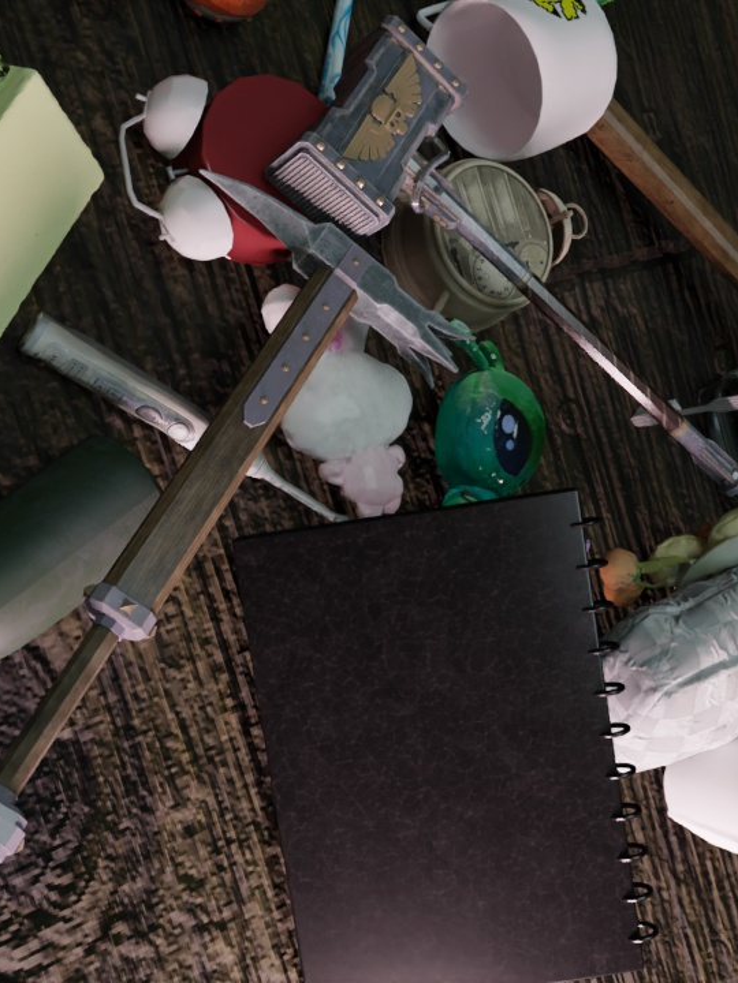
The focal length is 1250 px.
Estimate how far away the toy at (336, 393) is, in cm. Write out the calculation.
Edges: (274, 288), (393, 513)
Actual size ≈ 12.8 cm
Apparent size = √((393 - 274)² + (513 - 288)²) = 255 px
Depth = focal length · actual size / apparent size = 1250 · 12.8 / 255 = 62.7 cm
